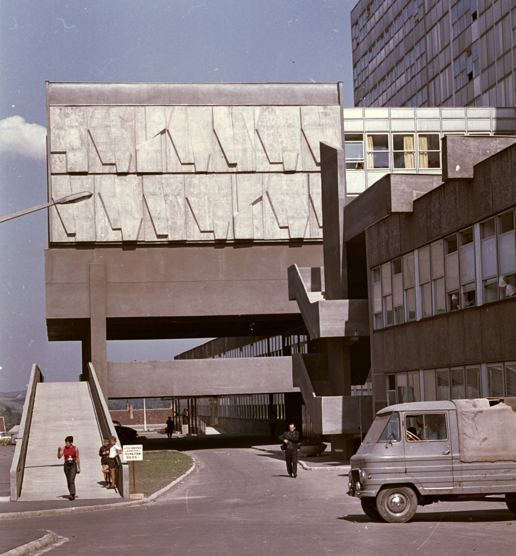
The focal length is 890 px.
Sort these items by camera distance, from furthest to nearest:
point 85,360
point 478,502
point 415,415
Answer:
point 85,360 → point 478,502 → point 415,415

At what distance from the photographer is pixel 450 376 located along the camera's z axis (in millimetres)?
27422

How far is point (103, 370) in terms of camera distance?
50.5 metres

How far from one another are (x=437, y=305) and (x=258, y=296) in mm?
25134

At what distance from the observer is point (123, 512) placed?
827 inches

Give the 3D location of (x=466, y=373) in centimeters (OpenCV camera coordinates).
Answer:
(616, 281, 2630)

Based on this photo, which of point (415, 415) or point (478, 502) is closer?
point (415, 415)

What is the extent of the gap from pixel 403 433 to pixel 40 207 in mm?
9518

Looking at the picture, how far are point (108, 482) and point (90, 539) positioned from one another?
37.3 ft

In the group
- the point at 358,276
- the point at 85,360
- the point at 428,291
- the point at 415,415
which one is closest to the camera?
the point at 415,415

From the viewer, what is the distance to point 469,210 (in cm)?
2583

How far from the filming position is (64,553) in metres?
13.7

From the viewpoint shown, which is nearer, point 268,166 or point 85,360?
point 268,166

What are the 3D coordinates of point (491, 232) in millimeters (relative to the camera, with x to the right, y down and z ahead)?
(6465, -1254, 24688)

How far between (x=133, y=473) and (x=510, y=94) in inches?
1858

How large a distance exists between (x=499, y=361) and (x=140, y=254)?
1243 inches

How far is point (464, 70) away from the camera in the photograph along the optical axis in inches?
2795

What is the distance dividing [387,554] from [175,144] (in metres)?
42.4

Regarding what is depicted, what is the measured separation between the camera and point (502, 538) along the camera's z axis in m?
13.8

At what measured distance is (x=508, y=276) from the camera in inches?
932

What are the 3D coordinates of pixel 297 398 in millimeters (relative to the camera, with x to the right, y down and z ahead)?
(3029, 9193, 67938)

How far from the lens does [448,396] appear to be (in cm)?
2750
